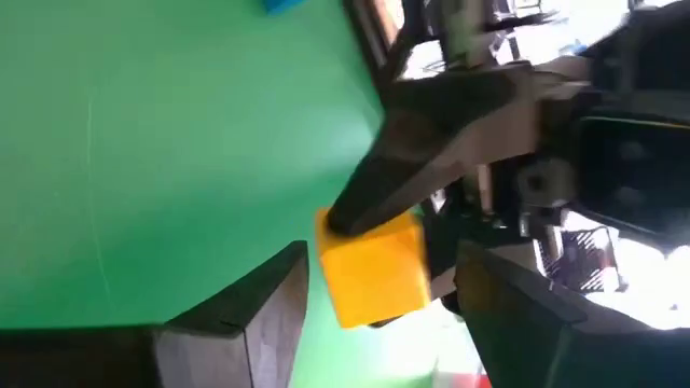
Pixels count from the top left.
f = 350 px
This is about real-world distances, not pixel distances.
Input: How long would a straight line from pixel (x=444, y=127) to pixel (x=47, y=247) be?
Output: About 17 cm, straight-line.
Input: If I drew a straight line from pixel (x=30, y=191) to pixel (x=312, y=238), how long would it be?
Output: Straight line: 19 cm.
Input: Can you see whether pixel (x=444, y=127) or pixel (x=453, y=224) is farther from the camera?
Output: Pixel (x=453, y=224) lies farther out.
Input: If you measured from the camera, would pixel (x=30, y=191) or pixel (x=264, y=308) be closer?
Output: Pixel (x=264, y=308) sits closer.
